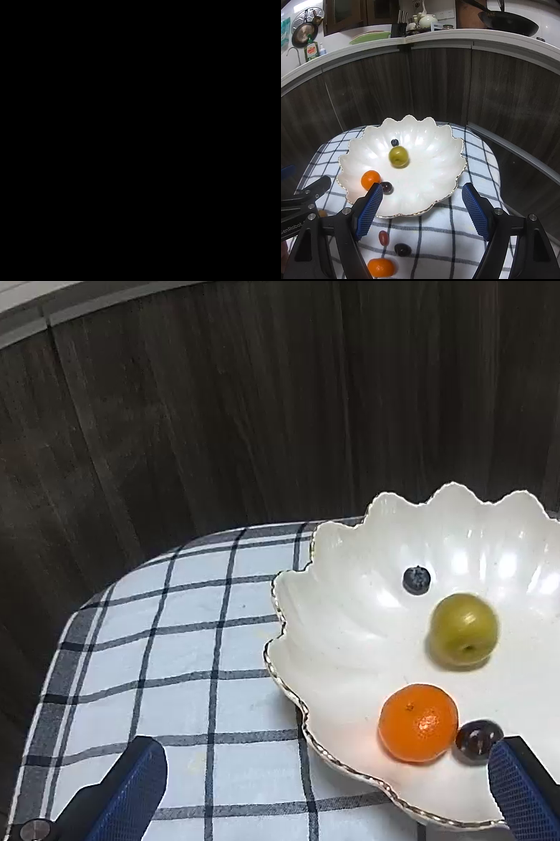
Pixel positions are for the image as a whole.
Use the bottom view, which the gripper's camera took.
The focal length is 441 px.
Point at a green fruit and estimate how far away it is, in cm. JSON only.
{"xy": [463, 631], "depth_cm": 28.1}
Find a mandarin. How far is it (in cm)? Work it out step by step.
Pixel: (419, 722)
Edges: (415, 684), (420, 766)
Size in pixels = √((420 - 415)² + (766 - 684)²) = 82 px
Actual size ≈ 4.7 cm
Distance = focal length × actual size / size in pixels = 441 × 4.7 / 82 = 25.3 cm
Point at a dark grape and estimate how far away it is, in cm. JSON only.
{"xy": [477, 739], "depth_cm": 23.3}
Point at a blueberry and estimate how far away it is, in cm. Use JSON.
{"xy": [417, 578], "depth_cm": 34.7}
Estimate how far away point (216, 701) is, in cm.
30.3
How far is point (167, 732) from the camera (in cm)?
28.6
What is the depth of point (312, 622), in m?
0.298
